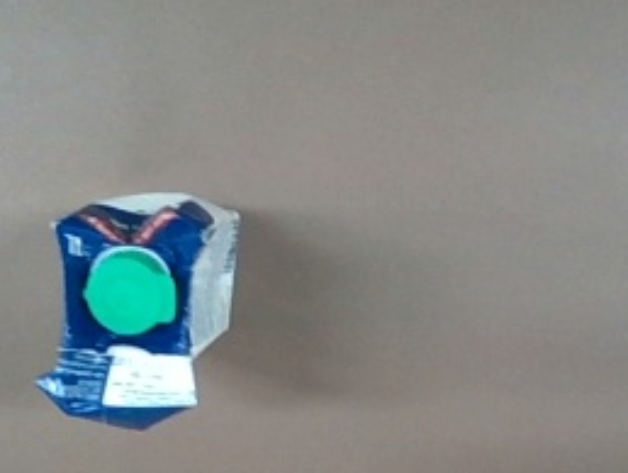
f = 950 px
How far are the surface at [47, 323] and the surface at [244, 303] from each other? 0.118 meters
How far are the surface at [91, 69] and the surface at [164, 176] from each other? 0.072 meters
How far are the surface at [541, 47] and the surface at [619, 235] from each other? 0.120 meters
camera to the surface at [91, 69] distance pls 0.553 meters
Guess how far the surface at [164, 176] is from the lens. 0.557 meters
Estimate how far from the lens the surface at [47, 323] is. 0.562 meters
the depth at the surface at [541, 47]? 0.554 meters
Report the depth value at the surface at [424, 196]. 0.559 meters
